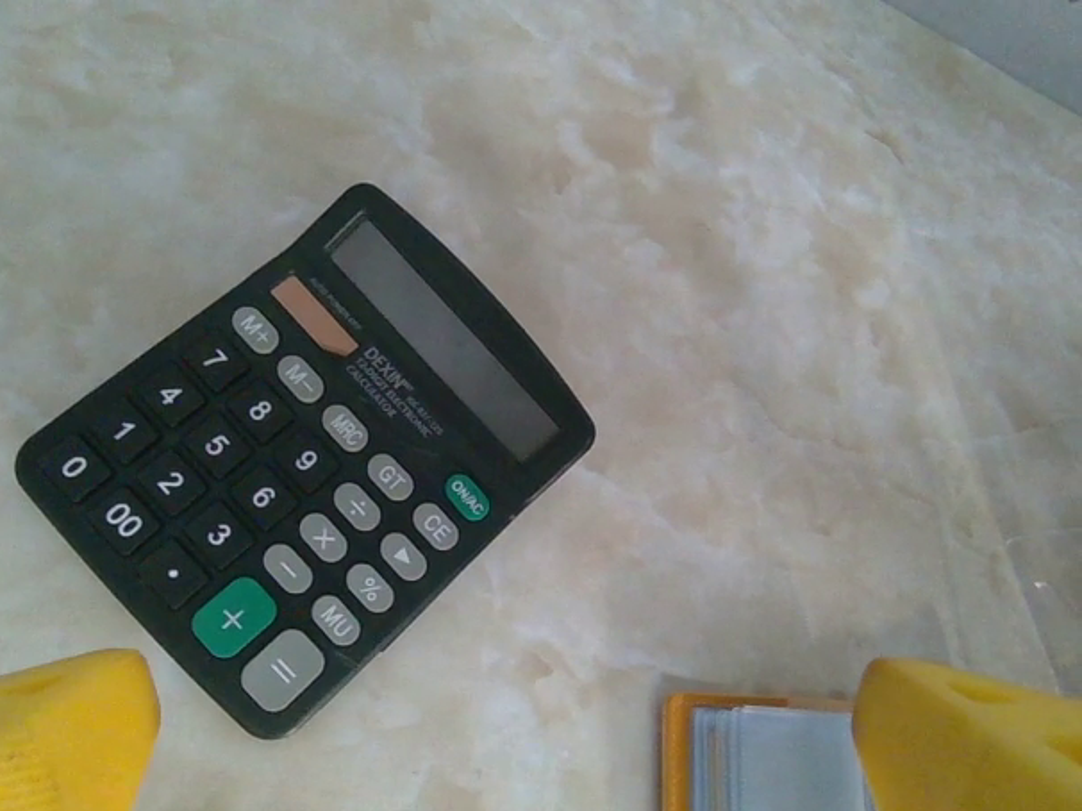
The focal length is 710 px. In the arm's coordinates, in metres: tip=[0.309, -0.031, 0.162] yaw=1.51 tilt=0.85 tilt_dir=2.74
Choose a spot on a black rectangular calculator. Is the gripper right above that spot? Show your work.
Black rectangular calculator: at (297, 465)
Spot straight below the gripper: (345, 682)
Gap right in the image ≈ -0.022 m
Gap up in the image ≈ 0.064 m
Image right, in the arm's axes = (cos(yaw), sin(yaw)) = (cos(1.51), sin(1.51)) = (0.061, 0.998)
Image up, in the arm's axes = (-sin(yaw), cos(yaw)) = (-0.998, 0.061)
Move = gap right × image right + gap up × image up = -0.022 × (0.061, 0.998) + 0.064 × (-0.998, 0.061) = (-0.065, -0.018) m
Target = tip + move = (0.309, -0.031) + (-0.065, -0.018) = (0.244, -0.049) m
Distance to move = √((-0.065)² + (-0.018)²) = 0.067 m
Lined up (within 0.02 m)? 0.067 ≥ 0.02, so no
